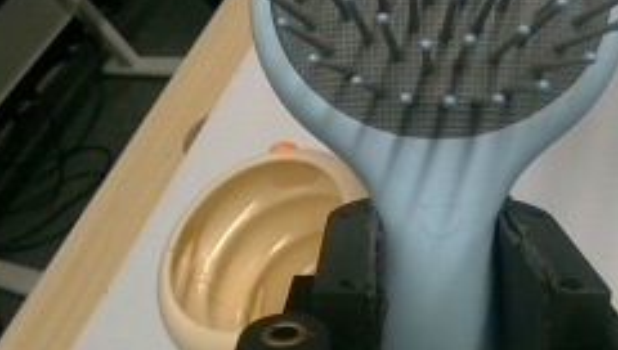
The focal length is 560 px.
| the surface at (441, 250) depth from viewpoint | 9 centimeters |
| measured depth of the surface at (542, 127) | 9 centimeters |
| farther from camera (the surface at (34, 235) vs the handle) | the surface at (34, 235) |
